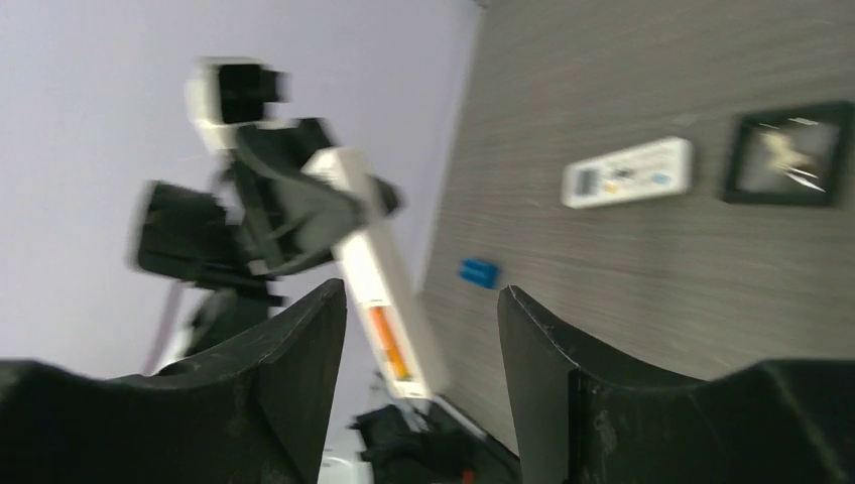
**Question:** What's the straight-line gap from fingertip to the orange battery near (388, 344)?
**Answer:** 109 mm, roughly.

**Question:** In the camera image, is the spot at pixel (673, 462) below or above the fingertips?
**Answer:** In the camera image, the spot at pixel (673, 462) is below the fingertips.

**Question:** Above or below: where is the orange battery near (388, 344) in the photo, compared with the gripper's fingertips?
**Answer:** The orange battery near (388, 344) appears below the gripper's fingertips in the photo.

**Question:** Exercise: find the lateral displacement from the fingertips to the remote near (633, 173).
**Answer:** Something like 194 mm right.

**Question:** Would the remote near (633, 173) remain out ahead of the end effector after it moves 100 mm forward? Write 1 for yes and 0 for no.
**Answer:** 1

